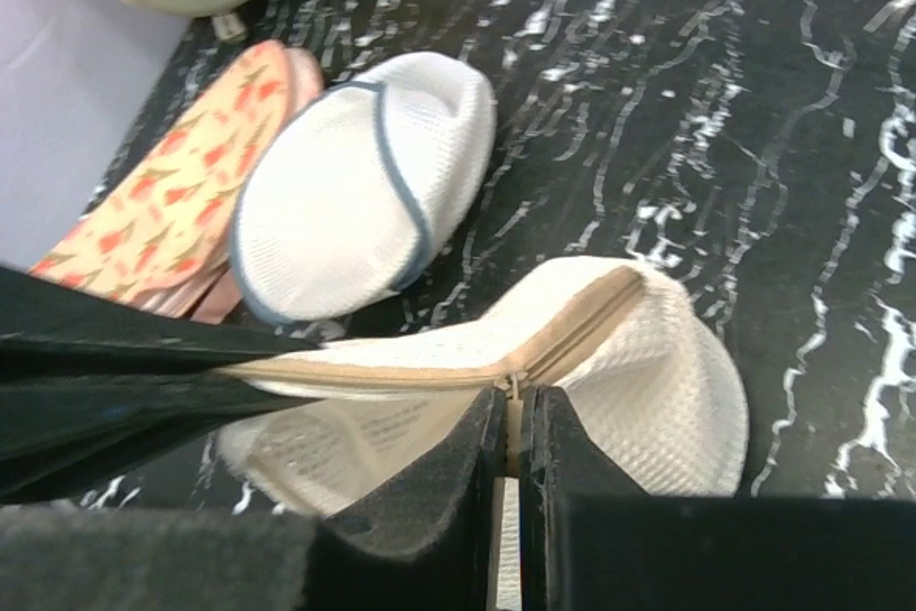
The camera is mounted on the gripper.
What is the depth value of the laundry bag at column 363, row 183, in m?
It's about 0.419 m away.
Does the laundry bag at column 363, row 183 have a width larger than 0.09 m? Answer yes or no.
Yes
